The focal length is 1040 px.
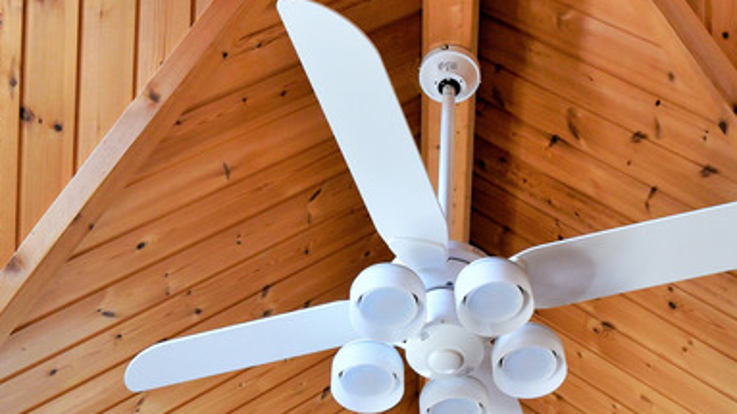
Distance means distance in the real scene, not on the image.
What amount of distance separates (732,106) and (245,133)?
109 cm

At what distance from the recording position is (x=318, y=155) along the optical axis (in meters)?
2.65

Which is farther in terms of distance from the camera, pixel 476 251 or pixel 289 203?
pixel 289 203

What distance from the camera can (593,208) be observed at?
105 inches

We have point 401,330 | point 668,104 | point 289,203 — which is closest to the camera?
point 401,330

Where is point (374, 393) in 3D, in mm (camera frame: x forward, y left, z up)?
(1644, -10, -298)

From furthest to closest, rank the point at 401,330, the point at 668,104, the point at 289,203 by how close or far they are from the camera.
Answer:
1. the point at 289,203
2. the point at 668,104
3. the point at 401,330

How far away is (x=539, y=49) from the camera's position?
8.24 feet

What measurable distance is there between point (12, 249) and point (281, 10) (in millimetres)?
921

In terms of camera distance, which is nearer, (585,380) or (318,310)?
(318,310)

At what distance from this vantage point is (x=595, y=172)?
259cm

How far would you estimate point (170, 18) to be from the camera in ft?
6.70

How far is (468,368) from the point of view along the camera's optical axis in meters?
1.66

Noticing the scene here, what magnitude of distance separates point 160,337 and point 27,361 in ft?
1.18

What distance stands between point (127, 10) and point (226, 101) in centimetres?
37

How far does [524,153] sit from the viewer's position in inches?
109

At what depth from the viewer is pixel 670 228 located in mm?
1492

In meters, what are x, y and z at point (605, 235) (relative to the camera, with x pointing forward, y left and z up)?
(1.52, -0.35, -0.04)

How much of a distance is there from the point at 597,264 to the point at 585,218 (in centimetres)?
118

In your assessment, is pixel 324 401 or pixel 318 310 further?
pixel 324 401

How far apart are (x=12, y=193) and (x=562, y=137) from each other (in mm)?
1318

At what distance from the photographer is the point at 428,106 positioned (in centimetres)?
259

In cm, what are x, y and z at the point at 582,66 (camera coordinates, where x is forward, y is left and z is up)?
(243, -50, 33)
